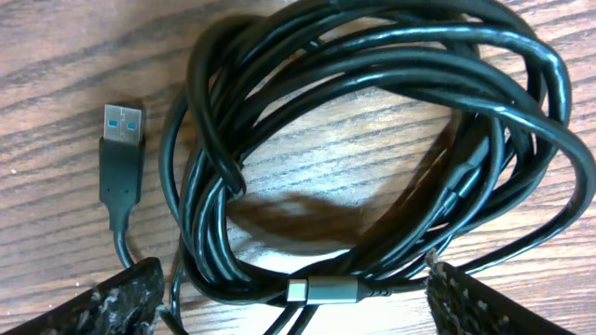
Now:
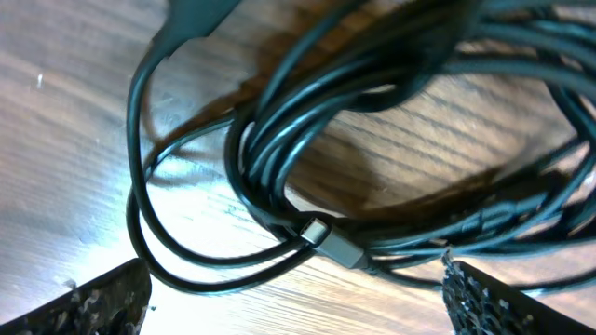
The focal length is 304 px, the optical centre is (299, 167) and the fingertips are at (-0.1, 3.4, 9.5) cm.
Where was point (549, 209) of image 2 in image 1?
[499, 151]
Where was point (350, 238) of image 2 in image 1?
[340, 278]
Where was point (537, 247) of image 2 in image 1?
[521, 187]
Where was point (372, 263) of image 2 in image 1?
[376, 287]
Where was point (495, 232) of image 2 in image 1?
[476, 192]
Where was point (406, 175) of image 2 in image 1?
[368, 189]
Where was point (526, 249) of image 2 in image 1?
[514, 194]
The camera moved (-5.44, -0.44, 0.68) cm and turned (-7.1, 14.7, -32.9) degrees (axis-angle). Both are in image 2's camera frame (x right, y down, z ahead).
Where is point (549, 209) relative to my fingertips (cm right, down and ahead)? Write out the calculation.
Same point in image 1: (499, 151)
Lens distortion: small
Corrected for the turn = (499, 151) rotated by (7.1, -14.7, 32.9) degrees = (394, 197)
Disparity in x = 394 − 549 = -155 px
Pixels from centre = 394 − 299 = 95 px
Depth = (focal length × move right − pixels from centre × move ahead) / disparity = (304 × (-5.44) − 95 × 0.68) / (-155) = (-1653.76 − 64.6) / (-155) = -1718.36 / (-155) = 11.1 cm
Right of the camera ≈ 9.3 cm
Down from the camera ≈ 1.5 cm
From the fingertips = (right, down, depth) − fingertips = (9.3, 1.5, 11.1) − (-0.1, 3.4, 9.5) = (9.4, -1.9, 1.6) cm
Between the fingers? no
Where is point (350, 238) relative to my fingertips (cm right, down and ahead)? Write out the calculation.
Same point in image 1: (340, 278)
Lens distortion: small
Corrected for the turn = (340, 278) rotated by (7.1, -14.7, 32.9) degrees = (210, 223)
Disparity in x = 210 − 350 = -140 px
Pixels from centre = 210 − 299 = -89 px
Depth = (focal length × move right − pixels from centre × move ahead) / disparity = (304 × (-5.44) − (-89) × 0.68) / (-140) = (-1653.76 − (-60.52)) / (-140) = -1593.24 / (-140) = 11.4 cm
Right of the camera = (x − centre x) × depth / focal length = (350 − 299) × 11.4 / 304 = 1.9 cm
Down from the camera = (y − centre y) × depth / focal length = (238 − 167) × 11.4 / 304 = 2.7 cm
From the fingertips = (right, down, depth) − fingertips = (1.9, 2.7, 11.4) − (-0.1, 3.4, 9.5) = (2.0, -0.7, 1.9) cm
Between the fingers? no
